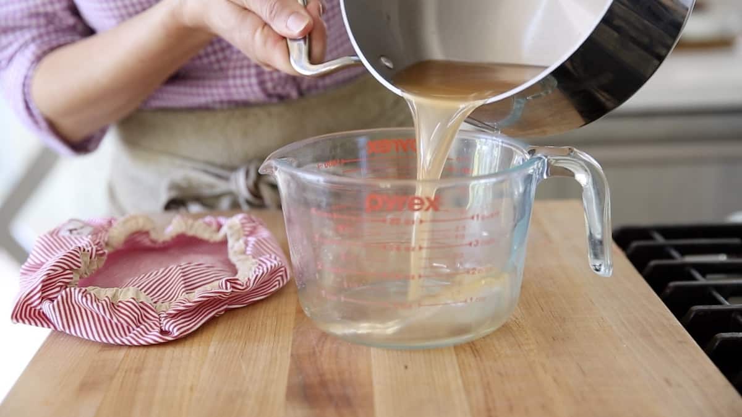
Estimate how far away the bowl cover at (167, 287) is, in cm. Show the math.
Opposite edges: (19, 284), (289, 275)
Actual span ≈ 25.6 cm
Apparent span = √((289 − 19)² + (284 − 275)²) = 270 px
Focal length ≈ 760 px
Depth = focal length × actual span / apparent span = 760 × 25.6 / 270 = 72.1 cm
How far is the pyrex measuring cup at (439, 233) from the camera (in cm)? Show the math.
Opposite edges: (286, 237), (611, 237)
Actual span ≈ 27.1 cm
Apparent span = 611 − 286 = 325 px
Depth = focal length × actual span / apparent span = 760 × 27.1 / 325 = 63.4 cm
